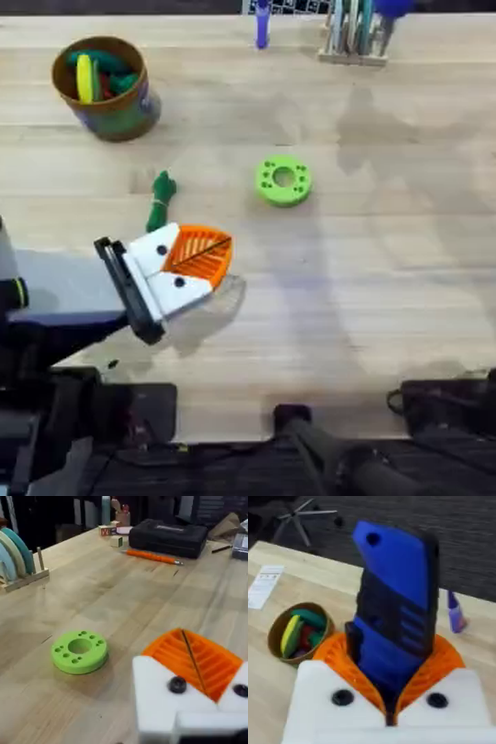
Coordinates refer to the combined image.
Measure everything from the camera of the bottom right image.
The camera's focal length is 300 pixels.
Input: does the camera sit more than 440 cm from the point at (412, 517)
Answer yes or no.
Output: no
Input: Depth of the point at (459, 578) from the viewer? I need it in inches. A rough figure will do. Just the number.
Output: 72
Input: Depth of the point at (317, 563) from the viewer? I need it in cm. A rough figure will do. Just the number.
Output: 87
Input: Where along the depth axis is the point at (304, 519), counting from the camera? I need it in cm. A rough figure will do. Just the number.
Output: 262
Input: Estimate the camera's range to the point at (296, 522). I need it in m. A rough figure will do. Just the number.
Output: 2.28
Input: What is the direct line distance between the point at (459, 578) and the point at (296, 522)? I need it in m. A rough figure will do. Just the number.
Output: 1.28
